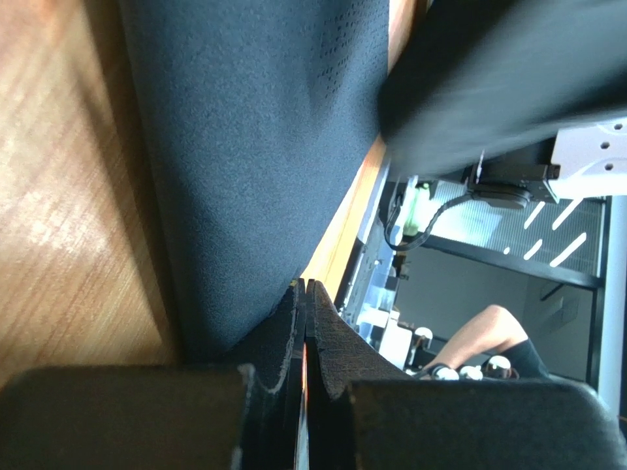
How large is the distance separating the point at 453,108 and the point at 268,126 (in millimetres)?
34

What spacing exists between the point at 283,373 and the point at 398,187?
37.6 centimetres

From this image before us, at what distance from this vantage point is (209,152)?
0.07 metres

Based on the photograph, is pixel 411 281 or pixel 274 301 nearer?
pixel 274 301

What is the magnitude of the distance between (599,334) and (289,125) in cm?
438.1

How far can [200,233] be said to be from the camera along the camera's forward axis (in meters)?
0.07

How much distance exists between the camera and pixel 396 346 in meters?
1.07

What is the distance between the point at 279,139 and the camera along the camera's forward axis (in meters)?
0.09

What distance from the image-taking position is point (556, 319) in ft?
13.61

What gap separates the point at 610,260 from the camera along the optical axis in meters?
3.85

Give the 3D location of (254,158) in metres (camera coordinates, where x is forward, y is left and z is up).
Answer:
(0.080, 0.011, 0.014)

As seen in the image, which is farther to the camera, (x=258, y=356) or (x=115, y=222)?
(x=258, y=356)

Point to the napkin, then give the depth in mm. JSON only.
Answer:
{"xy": [256, 147], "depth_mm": 79}

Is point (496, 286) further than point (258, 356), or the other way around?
point (496, 286)

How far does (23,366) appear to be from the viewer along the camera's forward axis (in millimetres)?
51

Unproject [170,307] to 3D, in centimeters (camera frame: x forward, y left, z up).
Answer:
(8.2, 2.8, -1.4)

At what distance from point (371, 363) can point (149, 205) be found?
4.8 centimetres

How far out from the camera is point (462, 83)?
0.202ft
